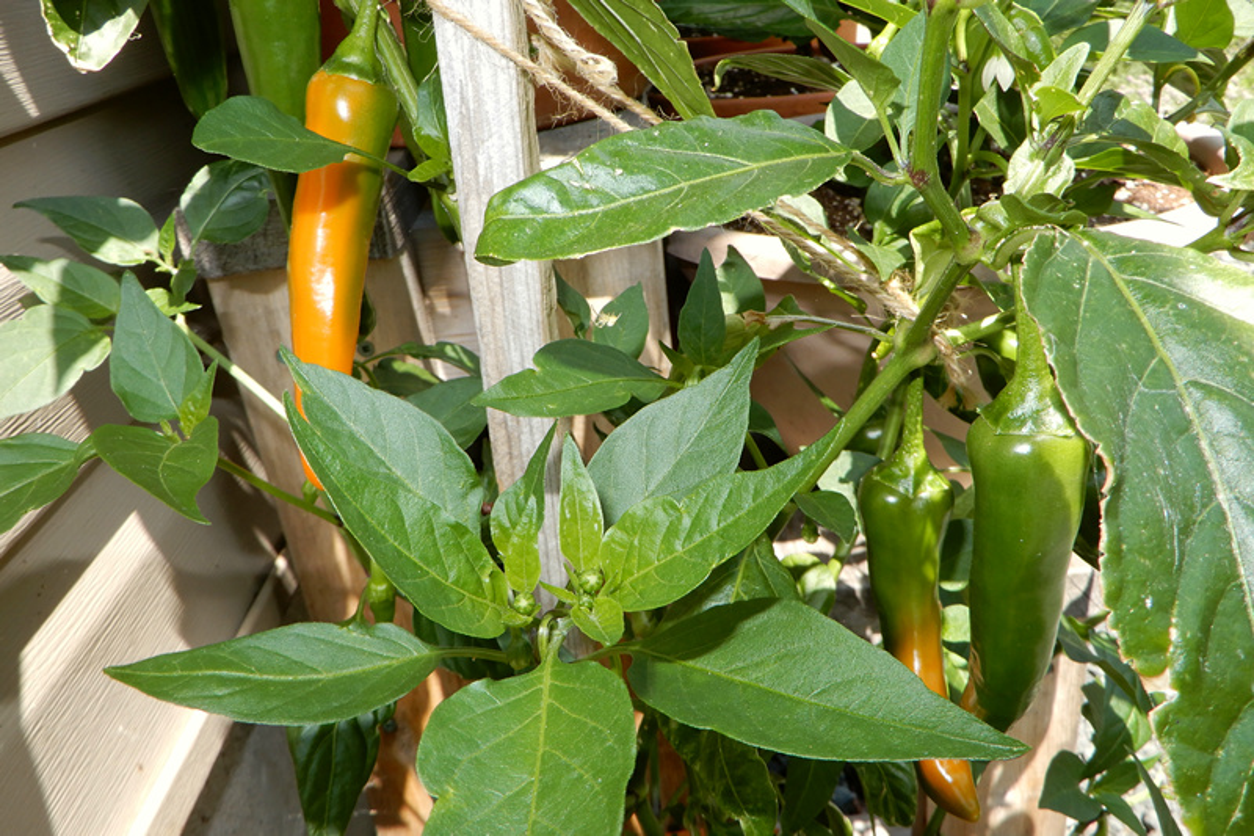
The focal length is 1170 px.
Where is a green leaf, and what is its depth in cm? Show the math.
Location: (801, 687)
Endpoints: (632, 646), (1024, 747)
Apparent size = √((1024 - 632)² + (747 - 646)²) = 405 px
Actual size ≈ 9.3 cm
Distance from the camera = focal length · actual size / apparent size = 1170 · 9.3 / 405 = 26.9 cm
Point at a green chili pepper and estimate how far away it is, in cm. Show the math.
Location: (1019, 530)
Endpoints: (1003, 728), (1019, 298)
Apparent size = √((1019 - 1003)² + (728 - 298)²) = 430 px
Actual size ≈ 12.1 cm
Distance from the camera = focal length · actual size / apparent size = 1170 · 12.1 / 430 = 32.9 cm
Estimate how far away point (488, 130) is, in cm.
32.0
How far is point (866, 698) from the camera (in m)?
0.259
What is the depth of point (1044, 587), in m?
0.339
